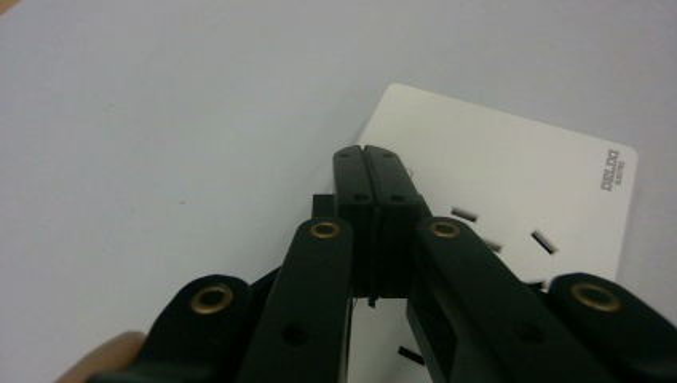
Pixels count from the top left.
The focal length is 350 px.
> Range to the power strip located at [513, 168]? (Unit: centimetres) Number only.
11.4
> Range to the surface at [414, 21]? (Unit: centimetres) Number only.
18.3
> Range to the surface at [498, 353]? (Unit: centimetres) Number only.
4.8
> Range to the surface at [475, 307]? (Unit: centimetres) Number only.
5.6
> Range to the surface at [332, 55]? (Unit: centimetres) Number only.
18.1
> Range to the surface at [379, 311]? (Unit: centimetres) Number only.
9.2
